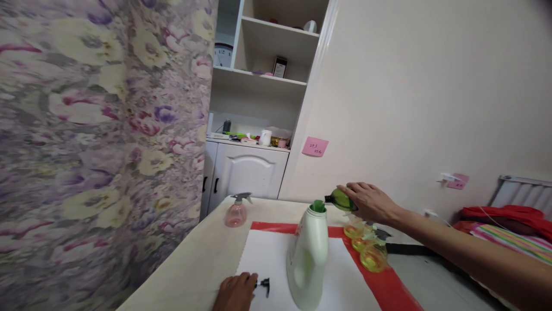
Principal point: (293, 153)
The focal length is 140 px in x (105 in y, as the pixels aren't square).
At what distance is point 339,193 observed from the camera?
1.308 feet

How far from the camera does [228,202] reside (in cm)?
77.0

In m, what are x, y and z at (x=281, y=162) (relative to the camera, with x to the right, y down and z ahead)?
(-0.077, 0.071, 0.865)

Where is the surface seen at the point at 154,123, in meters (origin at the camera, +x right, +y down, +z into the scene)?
(-0.411, -0.117, 0.412)

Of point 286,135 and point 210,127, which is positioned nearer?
point 210,127

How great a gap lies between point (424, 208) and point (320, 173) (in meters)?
1.01

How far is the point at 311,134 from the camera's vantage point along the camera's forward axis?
830 millimetres

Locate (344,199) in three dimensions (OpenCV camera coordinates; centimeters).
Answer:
(13.6, 16.5, 38.2)

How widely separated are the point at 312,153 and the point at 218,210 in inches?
24.92

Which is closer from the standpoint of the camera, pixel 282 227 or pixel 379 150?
pixel 282 227

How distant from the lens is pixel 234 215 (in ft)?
2.01

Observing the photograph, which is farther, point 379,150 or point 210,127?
point 379,150

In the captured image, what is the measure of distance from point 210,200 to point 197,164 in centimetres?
56.4

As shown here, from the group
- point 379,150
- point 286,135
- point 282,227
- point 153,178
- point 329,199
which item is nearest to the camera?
point 329,199

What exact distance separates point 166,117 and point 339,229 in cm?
91.9

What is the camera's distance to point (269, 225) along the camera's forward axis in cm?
64.1

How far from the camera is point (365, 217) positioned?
12.67 inches

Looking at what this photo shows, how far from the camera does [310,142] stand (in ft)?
2.78

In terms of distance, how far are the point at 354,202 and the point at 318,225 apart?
5.54 inches

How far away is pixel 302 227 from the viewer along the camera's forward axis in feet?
1.35

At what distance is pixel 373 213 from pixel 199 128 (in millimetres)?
584

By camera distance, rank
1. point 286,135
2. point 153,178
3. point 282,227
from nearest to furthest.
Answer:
1. point 153,178
2. point 282,227
3. point 286,135

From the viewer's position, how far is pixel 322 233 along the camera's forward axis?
37.9 cm
